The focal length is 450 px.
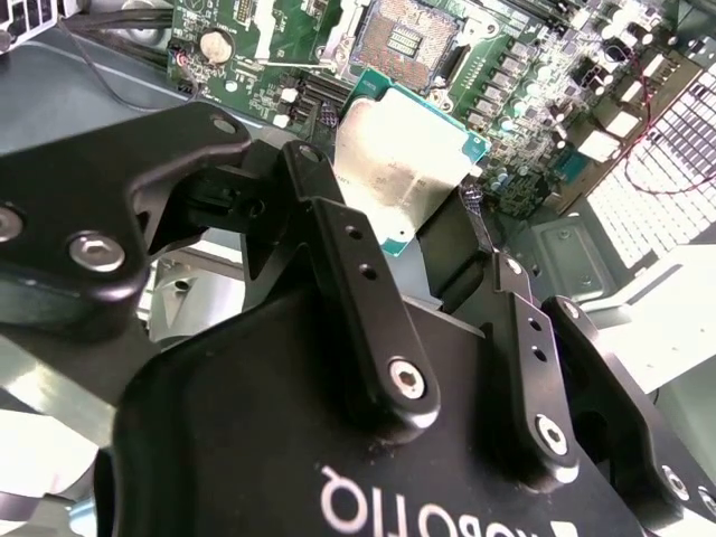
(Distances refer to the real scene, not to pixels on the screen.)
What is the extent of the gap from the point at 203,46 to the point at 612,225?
0.967 feet

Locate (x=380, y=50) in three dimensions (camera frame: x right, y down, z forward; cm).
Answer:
(1.7, -14.1, 28.9)

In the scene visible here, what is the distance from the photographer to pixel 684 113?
0.871 feet

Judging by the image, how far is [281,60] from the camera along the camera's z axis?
0.299m

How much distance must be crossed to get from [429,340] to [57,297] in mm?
65

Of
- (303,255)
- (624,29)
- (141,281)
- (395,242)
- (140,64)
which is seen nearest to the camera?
(141,281)

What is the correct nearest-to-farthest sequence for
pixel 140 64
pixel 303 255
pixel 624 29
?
1. pixel 303 255
2. pixel 624 29
3. pixel 140 64

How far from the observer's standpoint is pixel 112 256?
2.51 inches

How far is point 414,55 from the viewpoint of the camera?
0.953 ft

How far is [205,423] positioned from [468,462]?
0.140 ft

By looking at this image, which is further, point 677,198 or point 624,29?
point 624,29

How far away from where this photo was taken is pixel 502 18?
10.86 inches

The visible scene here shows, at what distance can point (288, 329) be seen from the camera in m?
0.075

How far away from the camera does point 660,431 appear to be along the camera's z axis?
0.327ft

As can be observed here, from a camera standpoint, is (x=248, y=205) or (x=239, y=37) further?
(x=239, y=37)

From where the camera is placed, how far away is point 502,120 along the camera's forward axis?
1.045 ft

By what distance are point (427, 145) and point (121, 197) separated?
97 millimetres

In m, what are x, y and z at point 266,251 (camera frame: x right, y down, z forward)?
(-0.023, -0.004, 0.117)

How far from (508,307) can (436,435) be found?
4.5 centimetres

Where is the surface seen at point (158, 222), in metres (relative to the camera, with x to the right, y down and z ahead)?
(-0.041, -0.009, 0.092)

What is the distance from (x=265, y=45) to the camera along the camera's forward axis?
28.9cm

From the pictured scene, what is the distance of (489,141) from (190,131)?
28.0 cm

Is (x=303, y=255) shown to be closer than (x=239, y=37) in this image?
Yes
